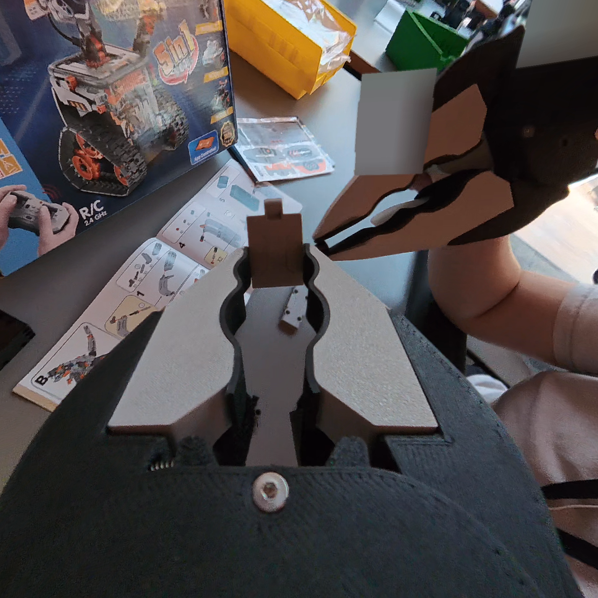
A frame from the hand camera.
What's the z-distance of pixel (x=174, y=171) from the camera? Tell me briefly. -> In this image, the depth of pixel (x=174, y=171) is roughly 333 millimetres.
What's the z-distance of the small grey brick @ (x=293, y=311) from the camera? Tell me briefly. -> In this image, the depth of the small grey brick @ (x=293, y=311) is roughly 366 millimetres.
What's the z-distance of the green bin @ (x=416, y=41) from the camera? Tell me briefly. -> In this image, the depth of the green bin @ (x=416, y=41) is roughly 762 millimetres.
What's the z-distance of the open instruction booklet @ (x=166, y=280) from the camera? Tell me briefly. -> In this image, the depth of the open instruction booklet @ (x=166, y=280) is roughly 299 millimetres.
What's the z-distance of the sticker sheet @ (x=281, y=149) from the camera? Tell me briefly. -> In this image, the depth of the sticker sheet @ (x=281, y=149) is roughly 489 millimetres.
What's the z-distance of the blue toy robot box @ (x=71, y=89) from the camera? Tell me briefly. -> In this image, the depth of the blue toy robot box @ (x=71, y=89) is roughly 215 millimetres.
